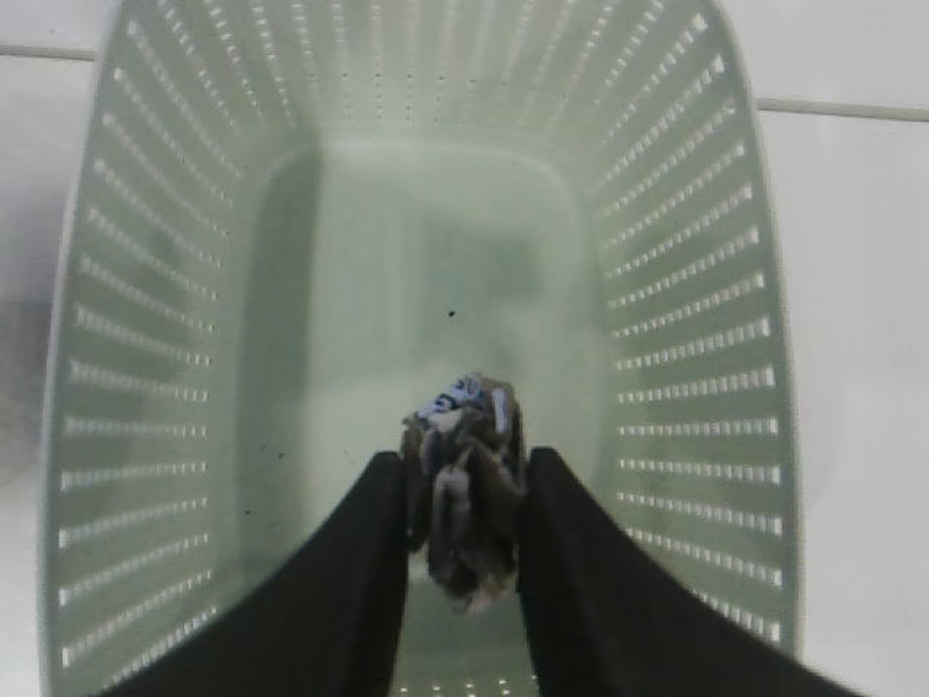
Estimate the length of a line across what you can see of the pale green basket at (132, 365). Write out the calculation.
True size ≈ 15.8 cm
Edges: (51, 348), (786, 348)
Size in pixels = 786 - 51 = 735 px
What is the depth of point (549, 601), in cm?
9.1
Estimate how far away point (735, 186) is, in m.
0.179
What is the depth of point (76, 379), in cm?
15.0
